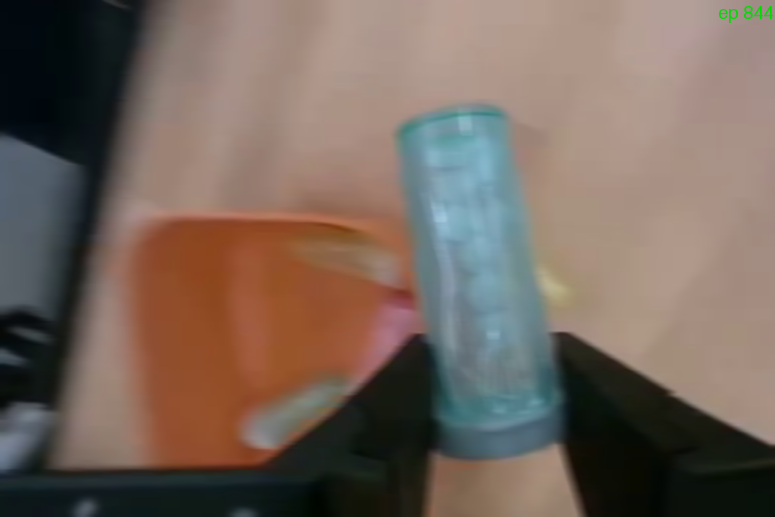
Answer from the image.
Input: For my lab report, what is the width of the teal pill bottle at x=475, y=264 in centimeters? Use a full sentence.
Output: Edge to edge, the teal pill bottle at x=475, y=264 spans 2.3 centimetres.
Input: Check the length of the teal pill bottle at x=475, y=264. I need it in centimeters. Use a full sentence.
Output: Physically, the teal pill bottle at x=475, y=264 is about 6.4 centimetres in length.
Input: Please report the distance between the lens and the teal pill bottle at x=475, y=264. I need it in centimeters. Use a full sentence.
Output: The photo places the teal pill bottle at x=475, y=264 at a depth of 9.1 centimetres.
